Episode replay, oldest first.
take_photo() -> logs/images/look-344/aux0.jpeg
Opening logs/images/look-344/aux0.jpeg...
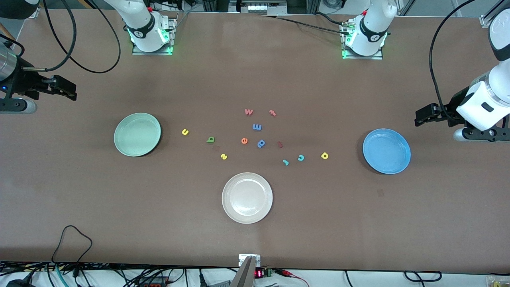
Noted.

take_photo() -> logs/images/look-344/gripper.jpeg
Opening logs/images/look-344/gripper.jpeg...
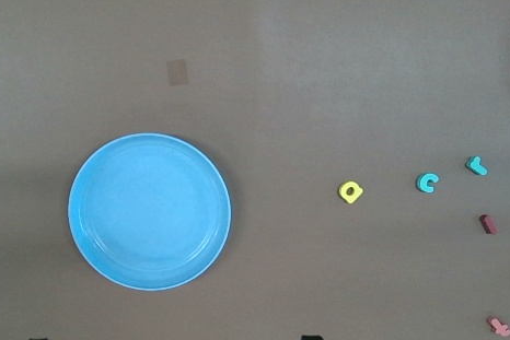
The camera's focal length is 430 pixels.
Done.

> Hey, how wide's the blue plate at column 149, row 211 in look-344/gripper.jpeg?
Approximately 0.199 metres.
